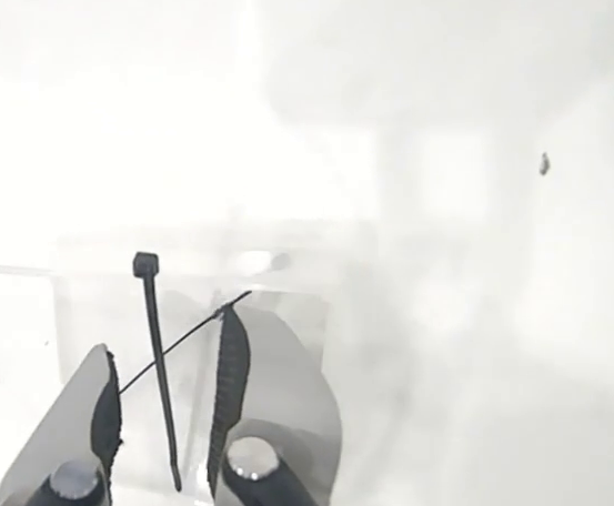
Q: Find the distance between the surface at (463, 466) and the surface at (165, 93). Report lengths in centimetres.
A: 13 cm or so.
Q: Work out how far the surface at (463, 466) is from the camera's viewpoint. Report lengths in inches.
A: 6 in.
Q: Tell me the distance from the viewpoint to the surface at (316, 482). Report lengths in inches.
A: Maybe 4 in.
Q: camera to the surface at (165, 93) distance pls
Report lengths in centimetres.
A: 14 cm, roughly.
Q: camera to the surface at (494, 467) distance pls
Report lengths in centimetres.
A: Estimated at 15 cm.
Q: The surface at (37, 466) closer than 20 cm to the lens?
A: Yes.
